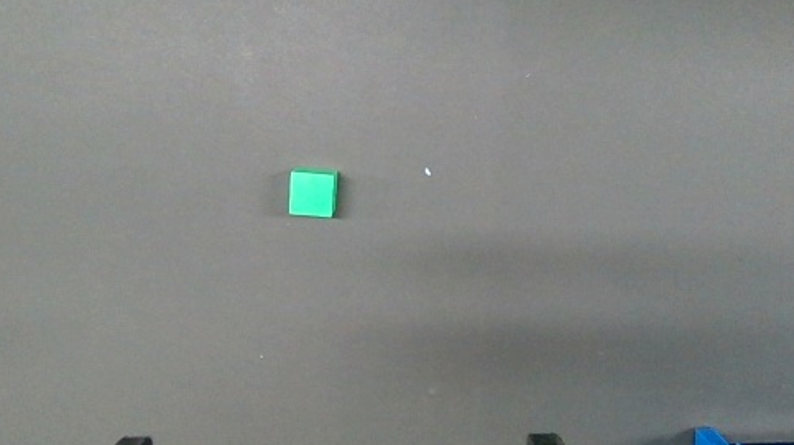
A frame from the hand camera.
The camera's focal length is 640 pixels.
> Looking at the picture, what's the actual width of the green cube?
38 mm or so.
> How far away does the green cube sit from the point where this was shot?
525 mm from the camera.
